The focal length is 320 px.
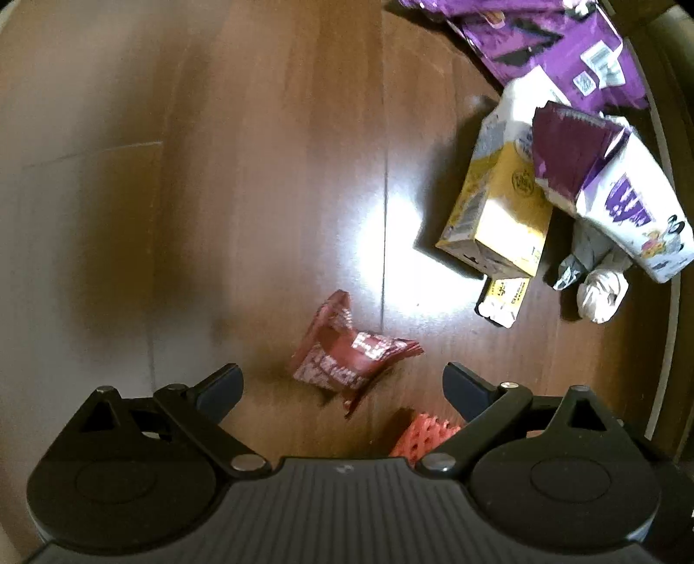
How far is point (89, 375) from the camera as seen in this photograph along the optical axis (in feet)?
0.557

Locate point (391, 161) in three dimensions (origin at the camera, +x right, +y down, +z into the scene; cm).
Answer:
(3.0, -8.0, 19.1)

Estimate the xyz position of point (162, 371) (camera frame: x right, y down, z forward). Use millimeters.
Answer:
(-115, 52, 177)

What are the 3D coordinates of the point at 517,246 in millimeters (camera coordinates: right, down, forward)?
(91, -22, 152)

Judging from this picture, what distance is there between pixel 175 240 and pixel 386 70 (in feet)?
0.591

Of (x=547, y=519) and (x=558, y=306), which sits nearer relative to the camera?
(x=547, y=519)

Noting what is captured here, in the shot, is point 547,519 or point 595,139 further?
point 595,139

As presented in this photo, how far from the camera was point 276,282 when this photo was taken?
185 millimetres

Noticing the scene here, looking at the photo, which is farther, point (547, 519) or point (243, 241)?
point (243, 241)

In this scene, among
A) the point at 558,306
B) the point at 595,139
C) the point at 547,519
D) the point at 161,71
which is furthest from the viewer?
the point at 558,306

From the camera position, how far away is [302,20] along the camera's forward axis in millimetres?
176

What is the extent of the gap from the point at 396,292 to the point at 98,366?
0.208 m

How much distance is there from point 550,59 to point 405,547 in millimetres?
288

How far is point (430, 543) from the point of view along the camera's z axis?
0.120 feet

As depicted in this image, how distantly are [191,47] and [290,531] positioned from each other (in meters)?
0.267

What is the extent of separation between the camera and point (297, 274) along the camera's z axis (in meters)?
0.186

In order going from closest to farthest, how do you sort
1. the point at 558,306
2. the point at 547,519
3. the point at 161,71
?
the point at 547,519
the point at 161,71
the point at 558,306

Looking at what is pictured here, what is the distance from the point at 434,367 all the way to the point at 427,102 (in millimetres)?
180

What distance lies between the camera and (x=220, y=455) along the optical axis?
0.061 m

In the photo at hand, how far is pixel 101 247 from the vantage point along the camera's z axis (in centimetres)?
16.7

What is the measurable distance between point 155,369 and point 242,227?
10.6 centimetres

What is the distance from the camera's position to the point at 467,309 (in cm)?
20.2

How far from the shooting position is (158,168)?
0.562ft
